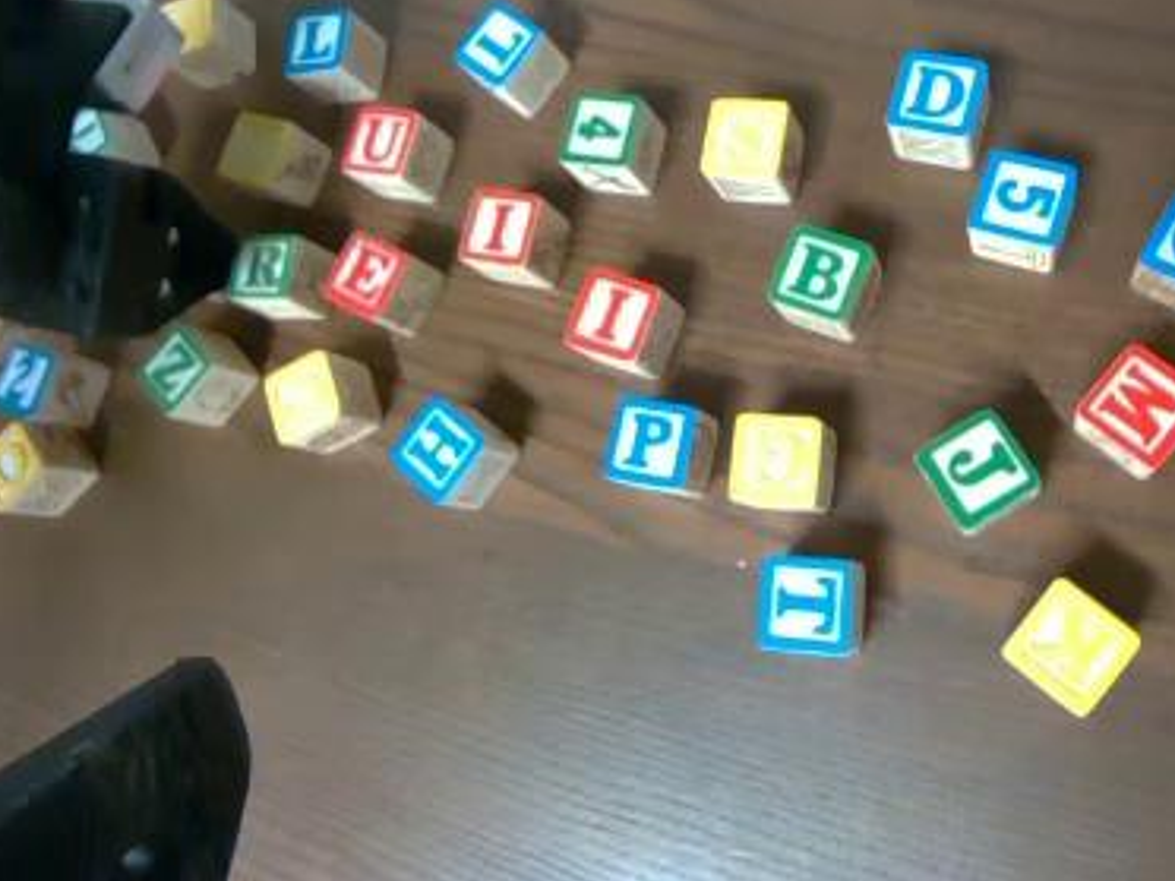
Measured across, the yellow-faced cube at (781, 449) comes to 1.3 inches.
The distance from the yellow cube at (1069, 645) to the block at (1138, 415) is 2.9 inches.
